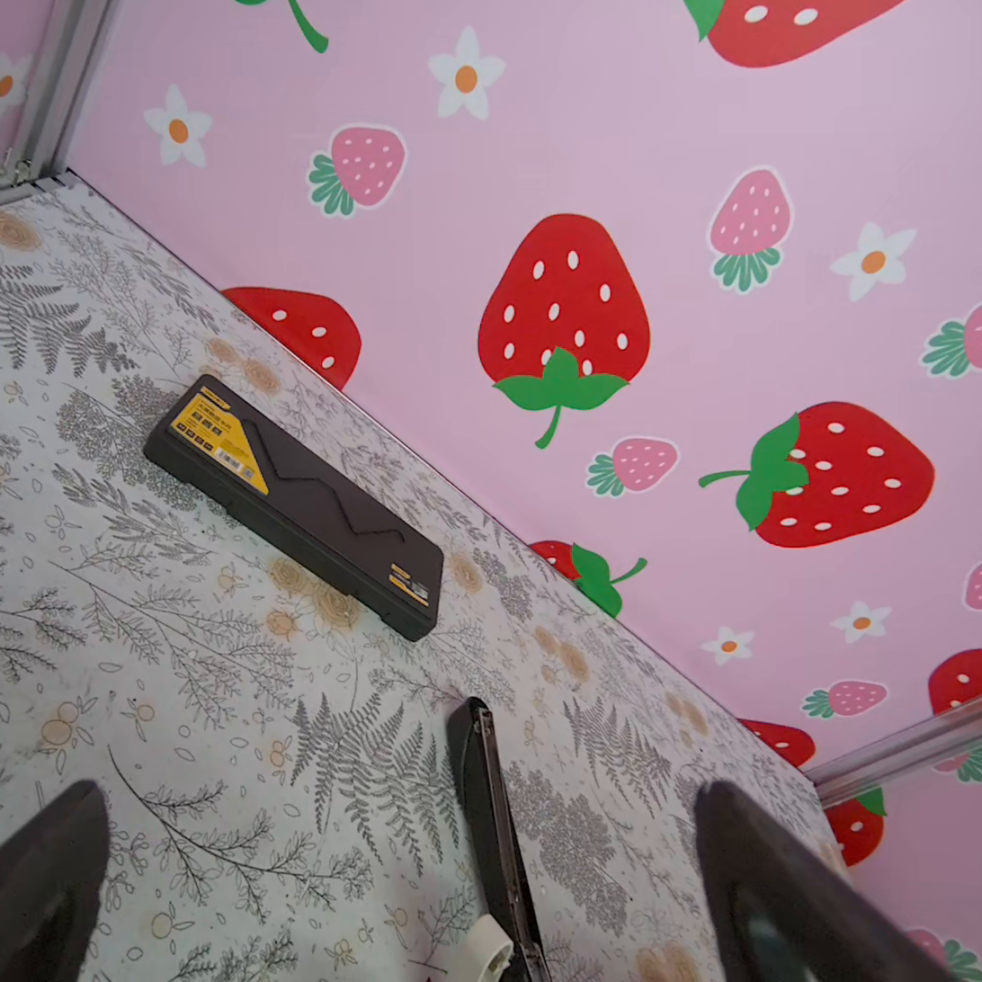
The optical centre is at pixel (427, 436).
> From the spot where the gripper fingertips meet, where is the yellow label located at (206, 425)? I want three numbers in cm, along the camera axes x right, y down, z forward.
(-14.4, -8.0, 34.3)
